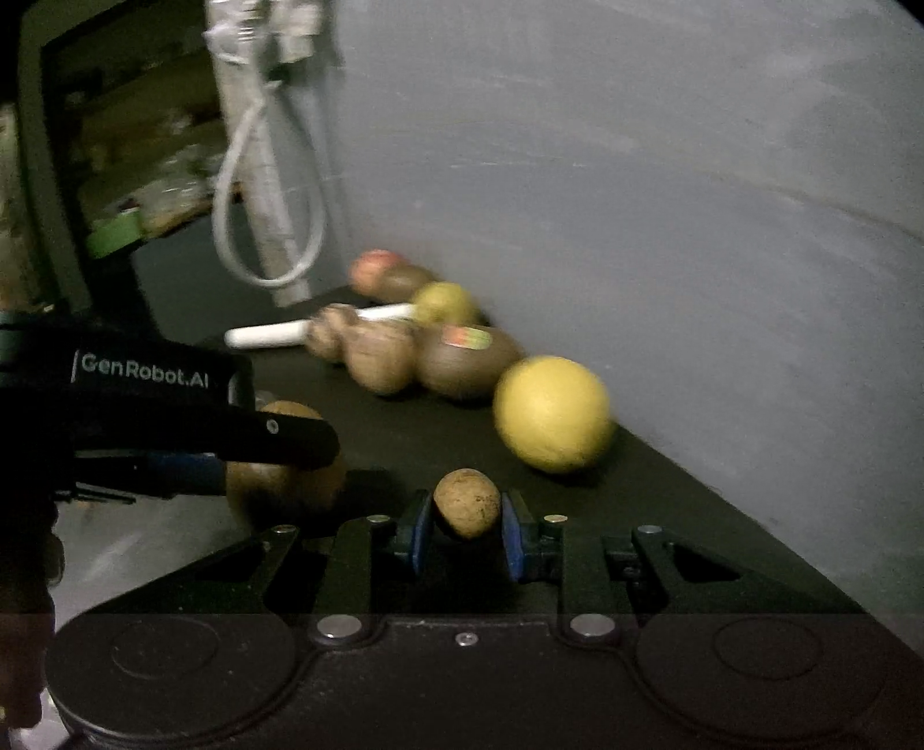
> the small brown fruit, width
0.8 inches
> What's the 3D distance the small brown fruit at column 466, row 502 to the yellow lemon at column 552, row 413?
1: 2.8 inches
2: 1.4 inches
1
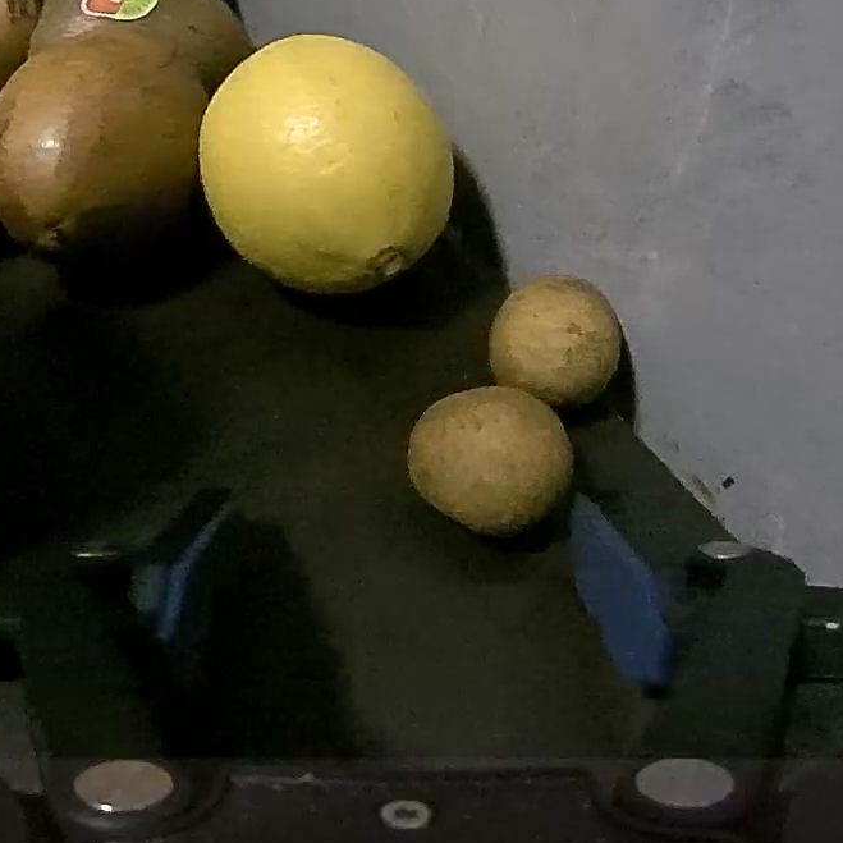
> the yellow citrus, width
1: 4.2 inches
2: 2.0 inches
2
